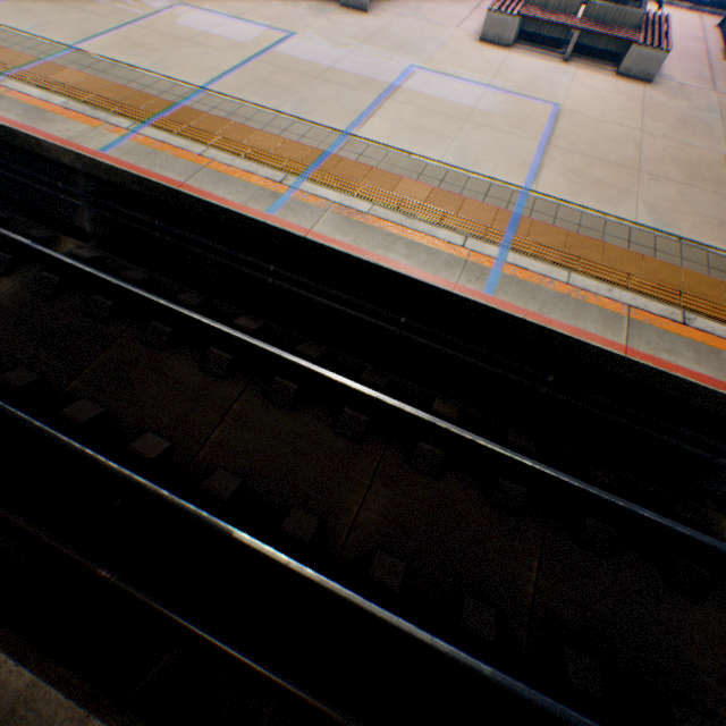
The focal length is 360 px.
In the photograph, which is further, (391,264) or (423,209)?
(423,209)

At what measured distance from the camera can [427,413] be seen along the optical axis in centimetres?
442

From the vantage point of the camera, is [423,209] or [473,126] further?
[473,126]

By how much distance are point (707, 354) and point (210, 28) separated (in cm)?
1092

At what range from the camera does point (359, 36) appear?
8.31 meters

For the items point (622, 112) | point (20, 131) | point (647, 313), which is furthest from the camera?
point (622, 112)

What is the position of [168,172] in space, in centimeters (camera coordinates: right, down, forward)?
(-278, -272, 519)

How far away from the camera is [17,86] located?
241 inches

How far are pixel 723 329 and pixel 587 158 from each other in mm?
3608

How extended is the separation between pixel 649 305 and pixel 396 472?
3697 mm

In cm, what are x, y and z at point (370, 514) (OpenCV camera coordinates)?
(8, 172, 411)

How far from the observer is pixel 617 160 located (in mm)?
6176

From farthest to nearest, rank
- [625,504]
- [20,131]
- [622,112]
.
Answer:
[622,112]
[20,131]
[625,504]

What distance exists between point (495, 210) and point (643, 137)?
4.06 m

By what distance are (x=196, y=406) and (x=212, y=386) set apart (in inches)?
13.0

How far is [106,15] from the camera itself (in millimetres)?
7949

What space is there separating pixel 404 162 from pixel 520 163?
6.26ft

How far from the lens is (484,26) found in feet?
27.6

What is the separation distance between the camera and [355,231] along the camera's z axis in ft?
15.7

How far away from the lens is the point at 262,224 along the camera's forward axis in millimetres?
4812

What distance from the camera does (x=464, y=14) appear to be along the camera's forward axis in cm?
968

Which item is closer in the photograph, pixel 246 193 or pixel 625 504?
pixel 625 504

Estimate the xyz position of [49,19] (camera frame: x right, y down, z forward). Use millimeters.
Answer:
(-6578, -7197, 7613)
